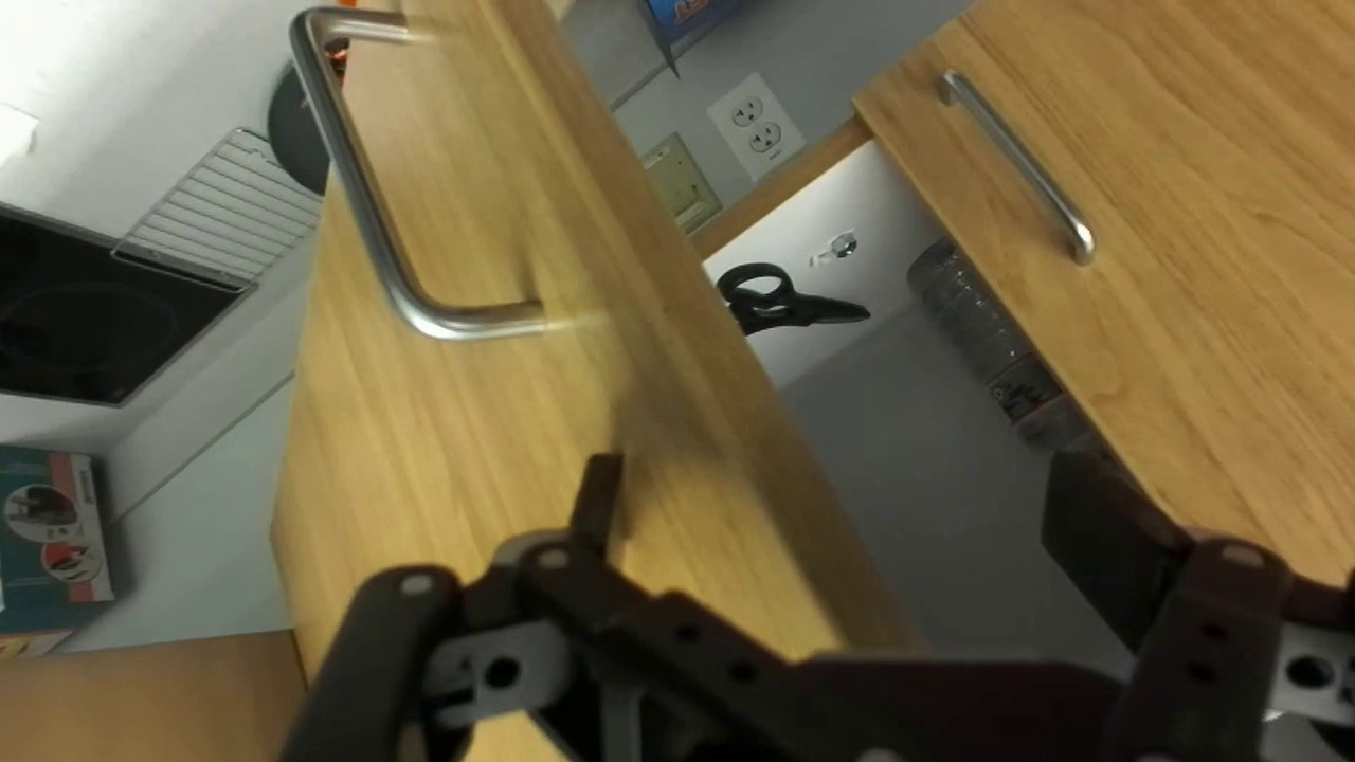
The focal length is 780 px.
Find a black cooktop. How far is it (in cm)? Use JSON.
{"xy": [101, 313], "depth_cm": 94.9}
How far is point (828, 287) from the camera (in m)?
0.550
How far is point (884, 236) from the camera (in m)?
0.528
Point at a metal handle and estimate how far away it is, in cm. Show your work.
Pixel: (957, 88)
Edges: (944, 74), (1093, 255)
Span in the image = sqrt((1093 - 944)^2 + (255 - 74)^2) = 234 px
Real span ≈ 10.5 cm
Depth = focal length * real span / span in the image = 780 * 10.5 / 234 = 35.0 cm
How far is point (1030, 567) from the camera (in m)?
0.595
